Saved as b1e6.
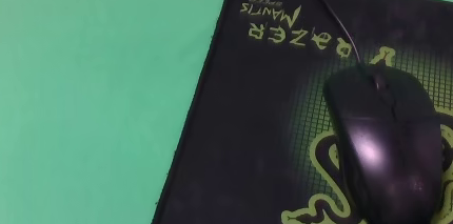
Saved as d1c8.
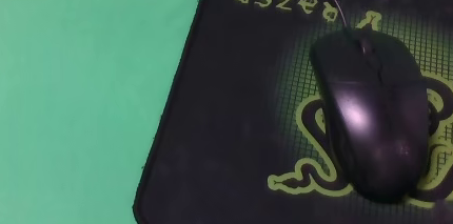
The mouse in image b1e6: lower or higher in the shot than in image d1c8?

lower

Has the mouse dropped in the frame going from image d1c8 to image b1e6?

yes

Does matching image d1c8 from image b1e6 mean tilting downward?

yes

